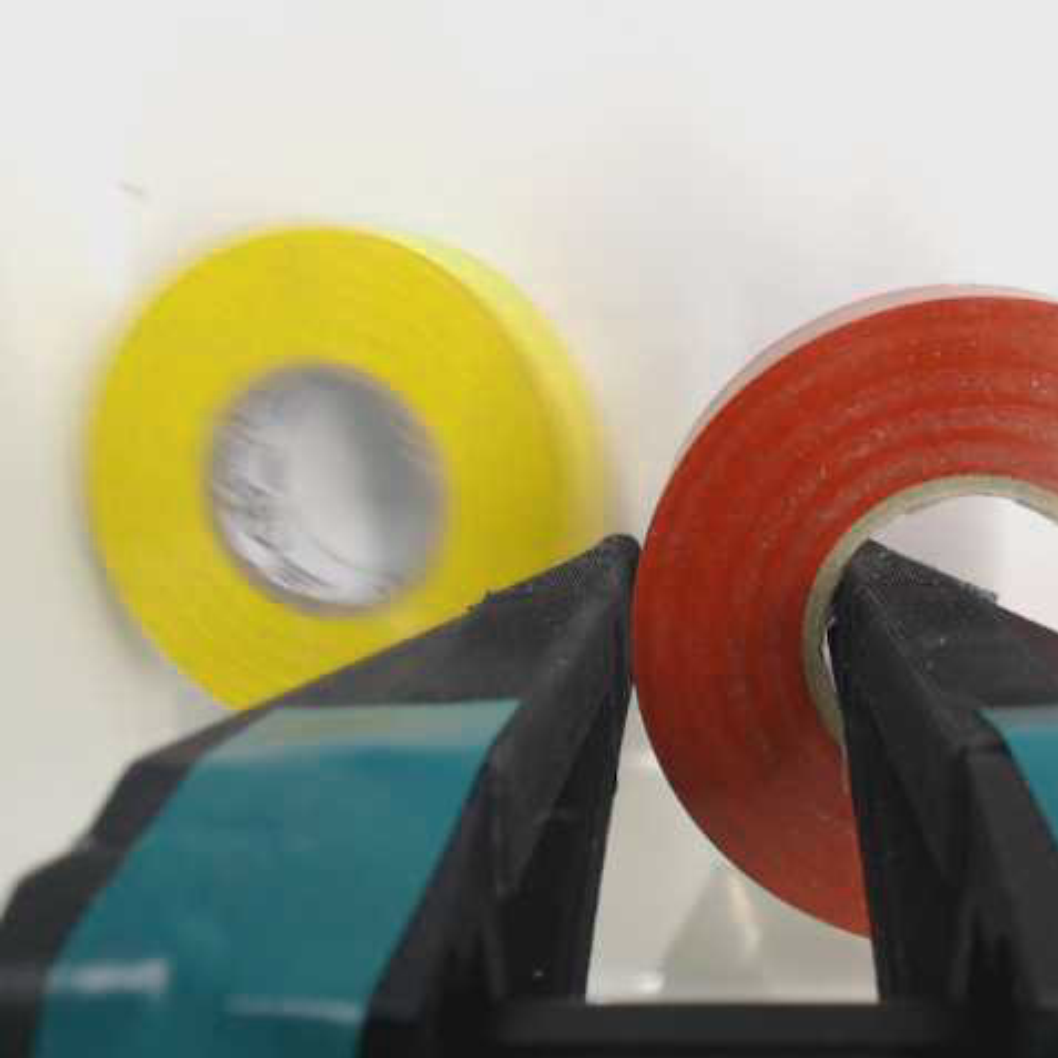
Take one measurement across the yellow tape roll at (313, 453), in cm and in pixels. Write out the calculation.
Real size ≈ 7.4 cm
Edge pixels: (100, 551), (546, 328)
Apparent size = √((546 - 100)² + (551 - 328)²) = 499 px
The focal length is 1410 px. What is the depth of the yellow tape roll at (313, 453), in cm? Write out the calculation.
Depth = focal length × real size / apparent size = 1410 × 7.4 / 499 = 20.9 cm
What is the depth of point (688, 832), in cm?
21.9
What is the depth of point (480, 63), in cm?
20.7
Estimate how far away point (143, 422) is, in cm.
20.5
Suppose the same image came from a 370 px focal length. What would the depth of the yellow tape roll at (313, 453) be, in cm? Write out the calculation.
Depth = focal length × real size / apparent size = 370 × 7.4 / 499 = 5.5 cm
